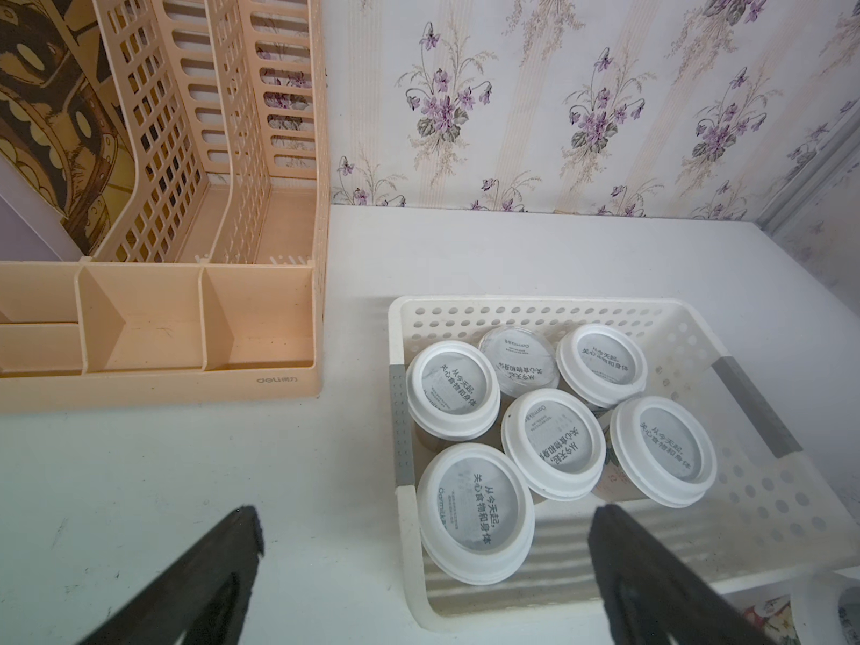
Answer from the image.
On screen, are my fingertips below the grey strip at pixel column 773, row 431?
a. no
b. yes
b
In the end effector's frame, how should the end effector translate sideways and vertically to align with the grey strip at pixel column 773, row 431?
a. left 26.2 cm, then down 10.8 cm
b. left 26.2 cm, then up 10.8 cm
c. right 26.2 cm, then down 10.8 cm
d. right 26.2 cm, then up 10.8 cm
c
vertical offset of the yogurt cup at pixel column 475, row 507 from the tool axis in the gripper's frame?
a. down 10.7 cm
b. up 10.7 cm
a
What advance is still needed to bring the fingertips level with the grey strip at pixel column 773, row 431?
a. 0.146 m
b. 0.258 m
a
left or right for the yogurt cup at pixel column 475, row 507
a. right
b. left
a
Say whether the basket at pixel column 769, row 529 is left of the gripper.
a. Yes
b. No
b
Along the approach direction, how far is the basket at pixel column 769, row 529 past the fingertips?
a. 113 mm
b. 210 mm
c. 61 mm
a
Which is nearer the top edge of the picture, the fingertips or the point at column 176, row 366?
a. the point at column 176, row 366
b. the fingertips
a
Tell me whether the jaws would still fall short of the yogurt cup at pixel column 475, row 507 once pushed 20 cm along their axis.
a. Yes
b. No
b
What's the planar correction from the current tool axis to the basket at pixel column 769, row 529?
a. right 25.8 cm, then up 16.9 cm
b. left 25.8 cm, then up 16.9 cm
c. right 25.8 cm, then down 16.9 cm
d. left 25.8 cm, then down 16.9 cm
c
